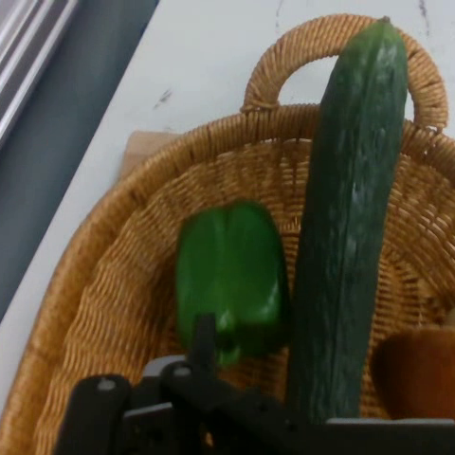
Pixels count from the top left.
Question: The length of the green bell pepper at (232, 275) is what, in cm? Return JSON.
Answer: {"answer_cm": 8.5}

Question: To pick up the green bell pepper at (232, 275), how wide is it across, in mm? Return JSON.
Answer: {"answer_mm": 57}

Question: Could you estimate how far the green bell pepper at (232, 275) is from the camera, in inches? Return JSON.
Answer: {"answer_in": 11.3}

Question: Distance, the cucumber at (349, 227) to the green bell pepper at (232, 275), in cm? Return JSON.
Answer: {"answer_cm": 6.7}

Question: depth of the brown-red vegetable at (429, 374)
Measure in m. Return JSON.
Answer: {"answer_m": 0.263}

